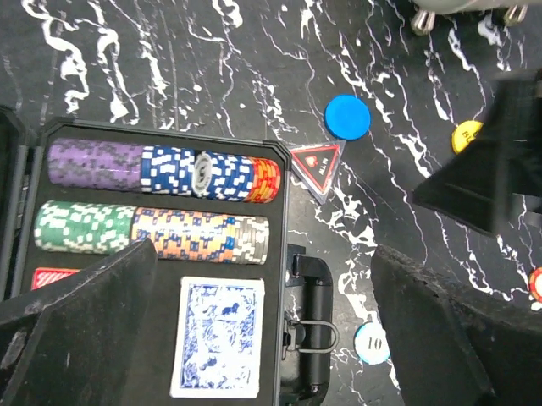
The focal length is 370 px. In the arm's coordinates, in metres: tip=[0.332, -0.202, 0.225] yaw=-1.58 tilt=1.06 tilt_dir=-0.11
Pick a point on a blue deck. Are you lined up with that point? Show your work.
Blue deck: pixel (218, 337)
Spot straight below the gripper: (230, 260)
Offset right in the image ~ -0.008 m
Offset up in the image ~ -0.060 m
Image right, in the arm's axes = (cos(yaw), sin(yaw)) = (cos(-1.58), sin(-1.58)) = (-0.009, -1.000)
Image up, in the arm's axes = (-sin(yaw), cos(yaw)) = (1.000, -0.009)
Move = offset right * image right + offset up * image up = -0.008 * (-0.009, -1.000) + (-0.060) * (1.000, -0.009) = (-0.060, 0.009) m
Goal = tip + move = (0.332, -0.202) + (-0.060, 0.009) = (0.272, -0.193) m
Length of the move = sqrt((-0.060)**2 + 0.009**2) = 0.061 m
Lined up (within 0.02 m)? 0.061 >= 0.02, so no
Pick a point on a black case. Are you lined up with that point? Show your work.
Black case: pixel (280, 253)
Spot straight below the gripper: (230, 260)
Offset right in the image ~ 0.043 m
Offset up in the image ~ 0.006 m
Image right, in the arm's axes = (cos(yaw), sin(yaw)) = (cos(-1.58), sin(-1.58)) = (-0.009, -1.000)
Image up, in the arm's axes = (-sin(yaw), cos(yaw)) = (1.000, -0.009)
Move = offset right * image right + offset up * image up = 0.043 * (-0.009, -1.000) + 0.006 * (1.000, -0.009) = (0.006, -0.043) m
Goal = tip + move = (0.332, -0.202) + (0.006, -0.043) = (0.338, -0.245) m
Length of the move = sqrt(0.006**2 + (-0.043)**2) = 0.043 m
Lined up (within 0.02 m)? 0.043 >= 0.02, so no
